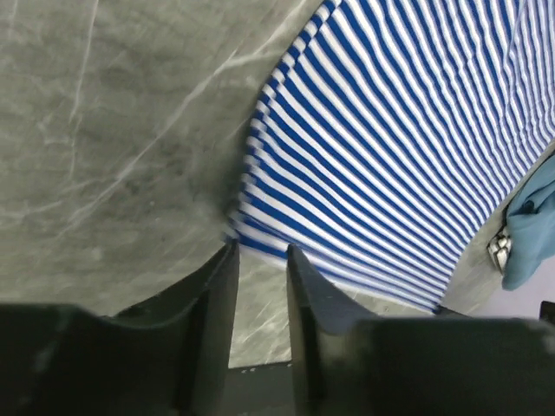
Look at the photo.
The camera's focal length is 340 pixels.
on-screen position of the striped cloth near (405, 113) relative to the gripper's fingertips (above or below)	Above
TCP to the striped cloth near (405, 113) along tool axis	0.127 meters
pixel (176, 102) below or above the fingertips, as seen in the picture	Above
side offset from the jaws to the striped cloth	Right 0.096 meters
